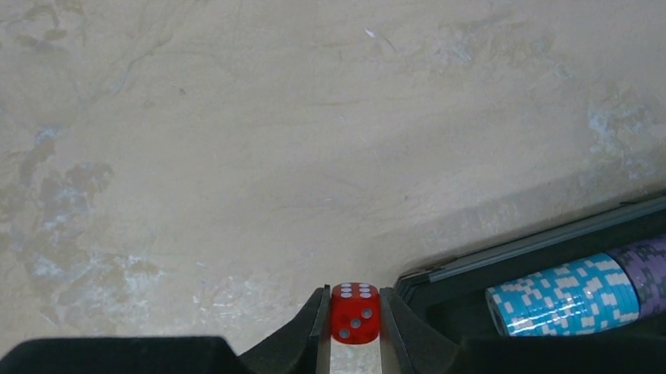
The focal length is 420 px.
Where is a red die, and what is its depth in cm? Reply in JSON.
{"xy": [353, 296], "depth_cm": 13.0}
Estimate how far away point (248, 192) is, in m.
0.300
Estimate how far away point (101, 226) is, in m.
0.306
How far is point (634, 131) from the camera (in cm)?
28.2
